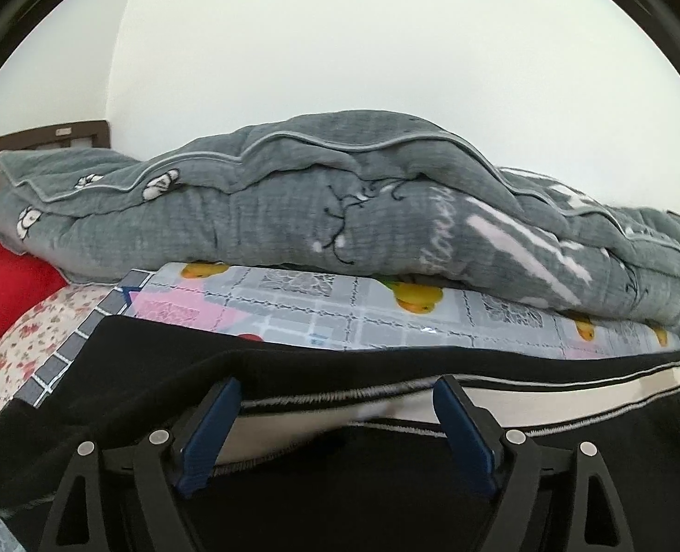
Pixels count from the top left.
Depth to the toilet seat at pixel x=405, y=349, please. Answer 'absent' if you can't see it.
absent

Tell which is farther away: the duck-print sheet at pixel x=341, y=314 or pixel x=554, y=444. Answer 'absent' if you can't see it.
The duck-print sheet at pixel x=341, y=314.

